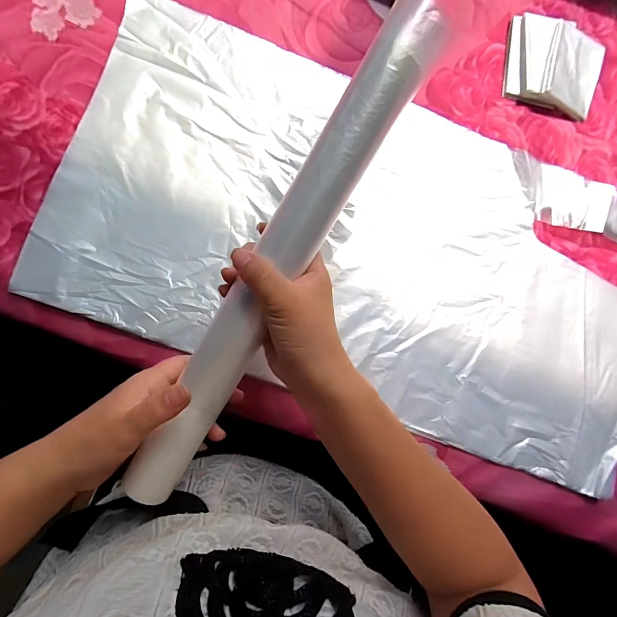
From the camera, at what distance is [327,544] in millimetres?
285

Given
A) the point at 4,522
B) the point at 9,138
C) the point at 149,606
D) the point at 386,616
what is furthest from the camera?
the point at 9,138

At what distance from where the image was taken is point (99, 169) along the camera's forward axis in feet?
1.14

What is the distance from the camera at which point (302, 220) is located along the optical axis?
252 mm

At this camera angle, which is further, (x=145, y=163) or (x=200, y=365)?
(x=145, y=163)

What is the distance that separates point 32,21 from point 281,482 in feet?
1.61

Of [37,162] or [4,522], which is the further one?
[37,162]

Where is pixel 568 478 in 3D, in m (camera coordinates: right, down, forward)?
(0.260, 0.169, 0.353)

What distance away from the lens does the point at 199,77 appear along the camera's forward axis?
360mm

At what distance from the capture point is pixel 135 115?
0.35 metres

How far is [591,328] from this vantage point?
1.223 feet

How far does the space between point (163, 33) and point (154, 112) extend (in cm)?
7.5

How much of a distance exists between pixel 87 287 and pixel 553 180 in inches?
18.42

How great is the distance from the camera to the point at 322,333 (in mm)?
244

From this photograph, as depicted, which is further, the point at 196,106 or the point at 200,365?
the point at 196,106

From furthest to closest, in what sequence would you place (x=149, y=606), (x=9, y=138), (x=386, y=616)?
(x=9, y=138), (x=386, y=616), (x=149, y=606)

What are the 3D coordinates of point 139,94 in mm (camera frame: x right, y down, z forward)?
(-156, -199, 354)

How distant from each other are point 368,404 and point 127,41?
393 mm

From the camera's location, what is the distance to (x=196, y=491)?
33.6cm

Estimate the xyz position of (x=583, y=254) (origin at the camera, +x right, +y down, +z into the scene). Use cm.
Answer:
(28.8, -5.6, 37.9)

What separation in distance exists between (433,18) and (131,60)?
27.7 cm

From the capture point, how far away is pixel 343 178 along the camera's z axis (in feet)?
0.81

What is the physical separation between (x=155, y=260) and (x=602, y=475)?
48.4 cm
